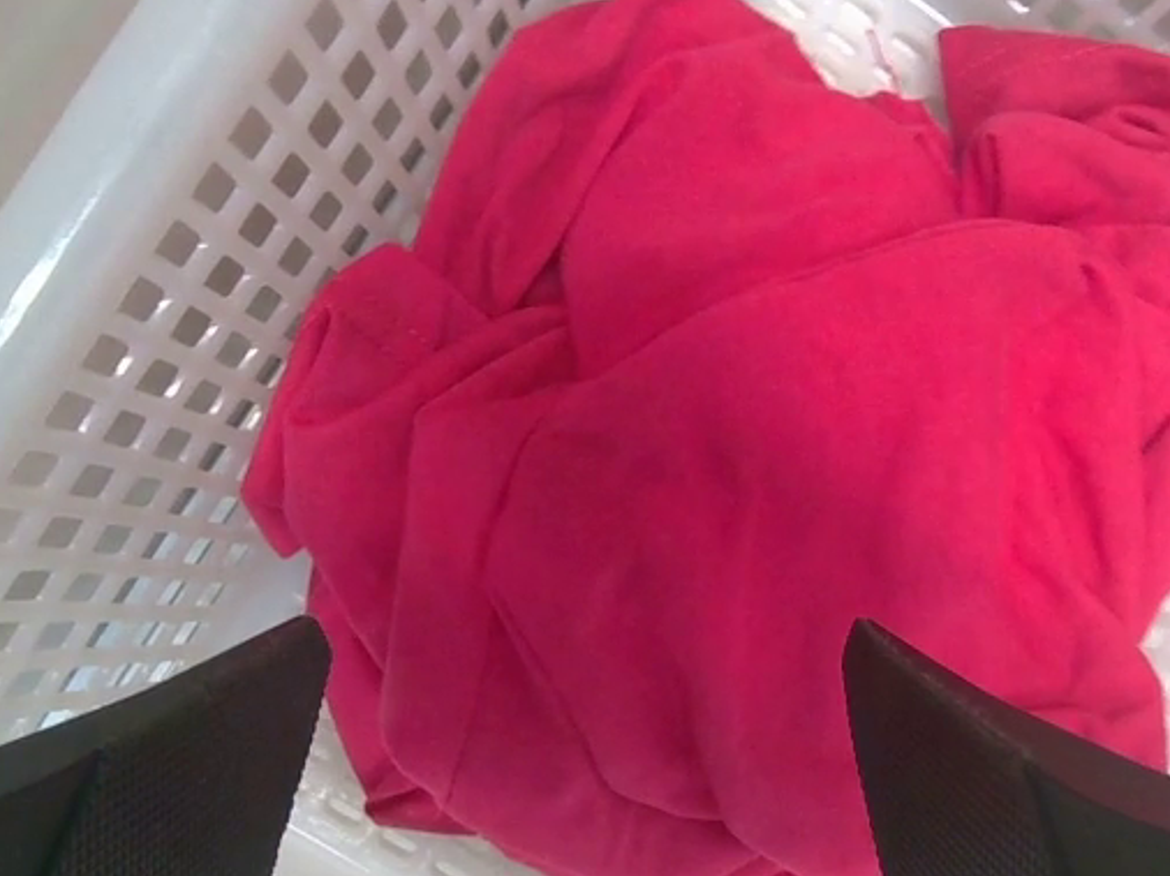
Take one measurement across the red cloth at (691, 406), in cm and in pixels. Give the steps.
Real size: about 19.8 cm
Edge pixels: (344, 273), (1166, 589)
Size in the image = sqrt((1166 - 344)^2 + (589 - 273)^2) = 881 px
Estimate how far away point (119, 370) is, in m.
0.139
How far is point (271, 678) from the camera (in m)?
0.125
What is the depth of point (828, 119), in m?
0.191
